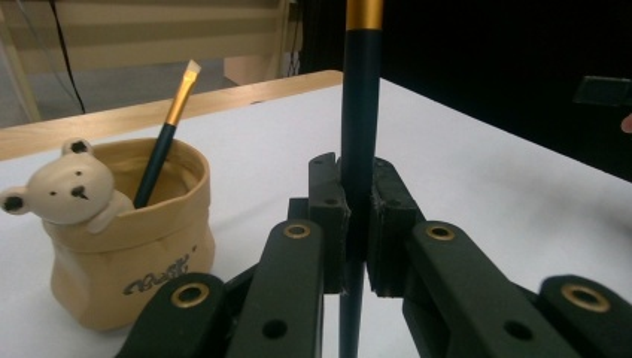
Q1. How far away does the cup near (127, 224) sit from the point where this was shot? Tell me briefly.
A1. Roughly 14.0 centimeters.

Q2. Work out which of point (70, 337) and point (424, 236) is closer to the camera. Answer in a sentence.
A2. Point (424, 236) is nearer.

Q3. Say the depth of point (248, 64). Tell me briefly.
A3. Looks like 206.2 centimeters.

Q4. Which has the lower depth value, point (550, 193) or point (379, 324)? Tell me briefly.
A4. point (379, 324)

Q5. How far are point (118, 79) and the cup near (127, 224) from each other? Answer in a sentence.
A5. The distance is about 231.6 centimeters.

